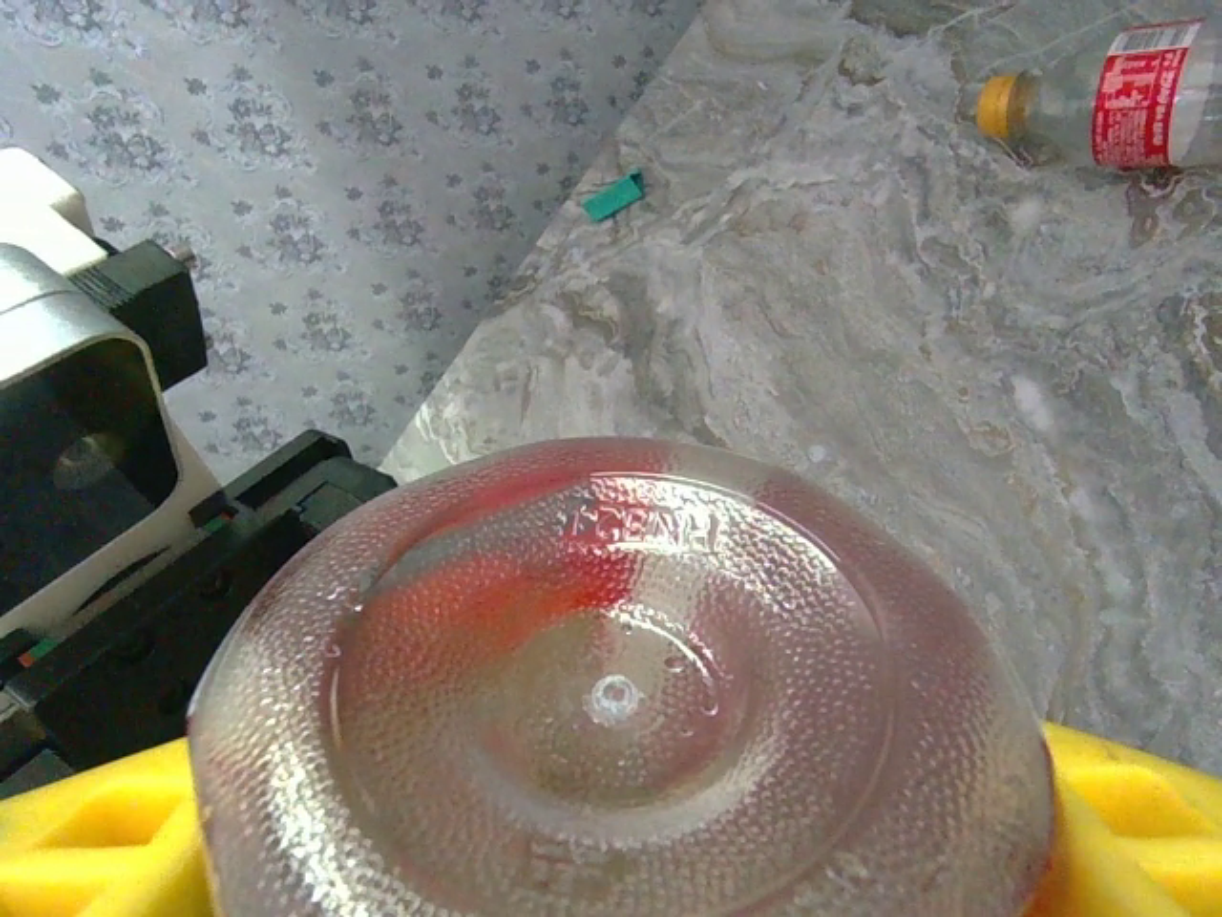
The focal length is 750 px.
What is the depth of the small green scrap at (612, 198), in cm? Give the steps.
Actual size ~ 5.5 cm
Endpoints: (586, 214), (642, 182)
Size in the image = sqrt((642 - 586)**2 + (214 - 182)**2) = 64 px
Distance from the camera = focal length * actual size / size in the image = 750 * 5.5 / 64 = 64.5 cm
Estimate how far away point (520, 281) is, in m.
0.670
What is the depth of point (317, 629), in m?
0.069
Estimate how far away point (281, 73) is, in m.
0.538
